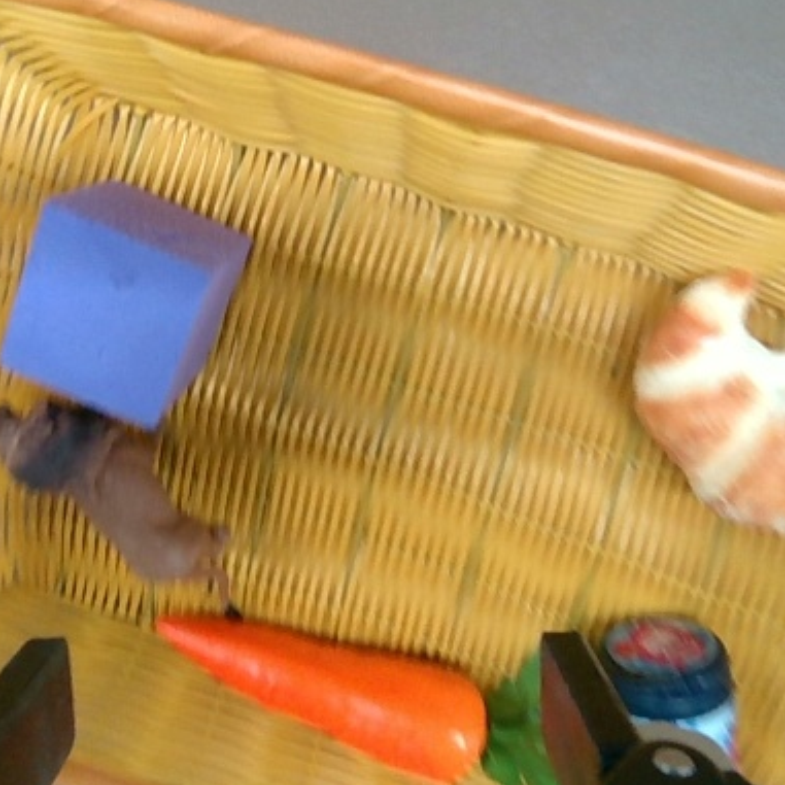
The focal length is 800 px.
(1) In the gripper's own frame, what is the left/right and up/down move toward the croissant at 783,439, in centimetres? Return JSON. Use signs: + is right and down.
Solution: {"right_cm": 14.9, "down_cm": -2.1}
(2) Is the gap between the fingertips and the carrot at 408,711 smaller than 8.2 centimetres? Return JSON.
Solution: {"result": false}
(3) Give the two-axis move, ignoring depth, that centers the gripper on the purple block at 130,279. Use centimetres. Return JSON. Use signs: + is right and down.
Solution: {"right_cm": -6.3, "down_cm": -7.3}
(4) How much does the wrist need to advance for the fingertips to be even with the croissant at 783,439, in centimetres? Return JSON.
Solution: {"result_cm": 9.5}
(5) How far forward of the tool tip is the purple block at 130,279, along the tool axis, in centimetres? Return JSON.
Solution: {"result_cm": 10.6}
